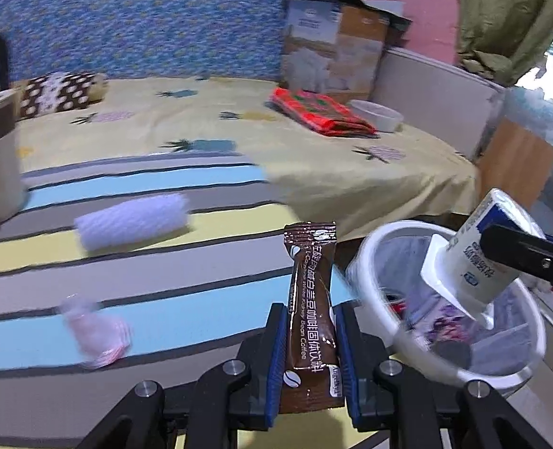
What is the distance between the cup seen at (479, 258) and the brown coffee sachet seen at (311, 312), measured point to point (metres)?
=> Roughly 0.099 m.
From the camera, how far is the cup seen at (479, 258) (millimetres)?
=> Roughly 131 mm.
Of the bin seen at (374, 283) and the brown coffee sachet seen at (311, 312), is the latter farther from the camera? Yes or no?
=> No.
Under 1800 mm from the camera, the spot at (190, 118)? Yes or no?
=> Yes.
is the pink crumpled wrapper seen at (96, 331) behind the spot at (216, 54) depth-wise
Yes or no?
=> No.
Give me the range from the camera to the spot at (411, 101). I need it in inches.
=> Roughly 45.4 in.
